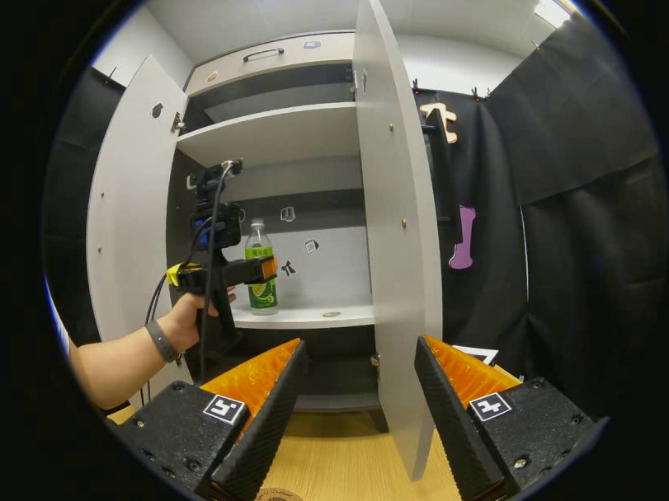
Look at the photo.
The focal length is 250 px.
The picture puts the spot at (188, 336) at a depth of 10.6 inches.
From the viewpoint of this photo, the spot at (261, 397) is 3.4 inches away.
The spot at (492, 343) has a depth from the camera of 35.5 inches.
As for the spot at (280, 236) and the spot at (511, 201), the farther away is the spot at (511, 201).
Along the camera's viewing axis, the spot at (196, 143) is 18.6 inches out.
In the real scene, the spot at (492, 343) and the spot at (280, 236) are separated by 41.3 inches, point to point.
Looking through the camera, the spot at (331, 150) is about 24.8 inches away.
